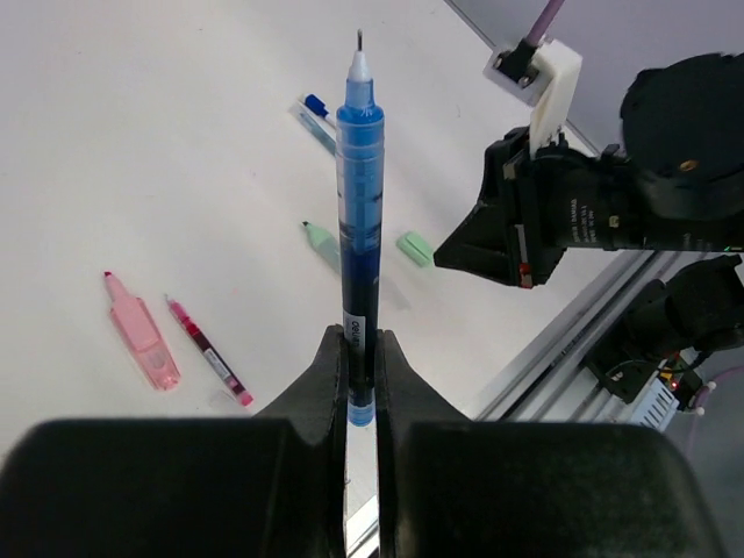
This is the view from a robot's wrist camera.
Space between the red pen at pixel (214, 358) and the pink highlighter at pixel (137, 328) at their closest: 1.8 centimetres
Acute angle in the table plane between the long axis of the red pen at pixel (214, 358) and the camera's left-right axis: 47 degrees
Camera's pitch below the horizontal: 57 degrees
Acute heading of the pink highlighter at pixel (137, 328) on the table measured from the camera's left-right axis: 54 degrees
